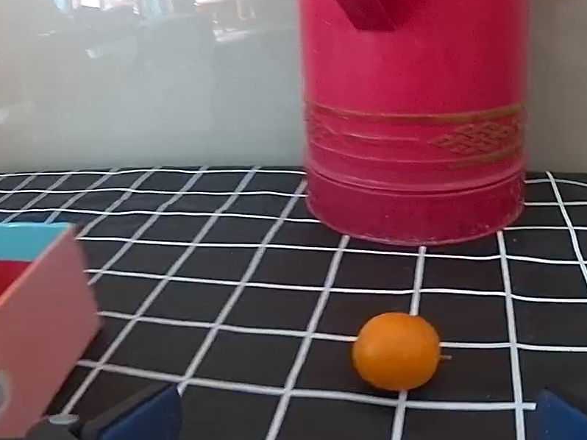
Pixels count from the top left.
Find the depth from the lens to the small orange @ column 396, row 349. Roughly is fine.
8 inches.
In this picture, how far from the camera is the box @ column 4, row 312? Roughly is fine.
7 inches.
